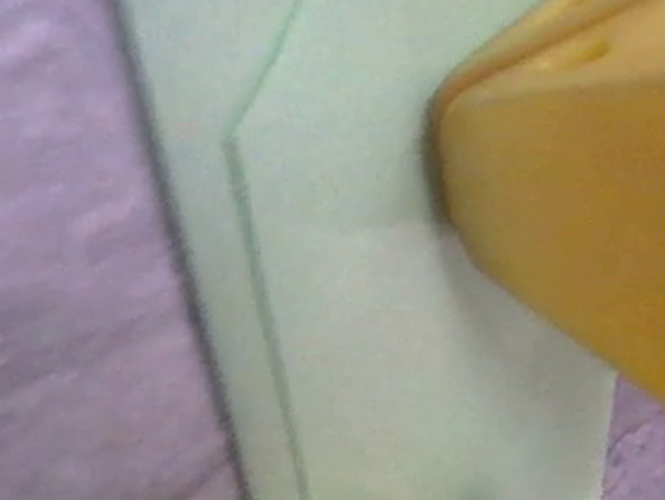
[request] Need the closer of the surface at [87, 429] and the surface at [455, 422] to the camera. Tell me briefly.
[reply] The surface at [87, 429] sits closer.
[request] i need the depth for the surface at [132, 108]
Tell me briefly.
[reply] About 65 millimetres from the camera.
[request] Tell me the distance from the viewpoint to the surface at [180, 379]. Tell me briefly.
[reply] Somewhere near 71 millimetres.
[request] What is the distance between the camera and the surface at [151, 92]? Tell me briefly.
[reply] It's 66 millimetres away.
[request] Please verify whether the lens is less than 35 millimetres from the surface at [120, 44].
[reply] nope
[request] How much distance lies between the surface at [455, 422] and the surface at [120, 44], point to point? Tell me briefly.
[reply] The distance is about 46 millimetres.
[request] How far is the surface at [180, 379] from the surface at [151, 92]? Tell me briefly.
[reply] About 21 millimetres, straight-line.
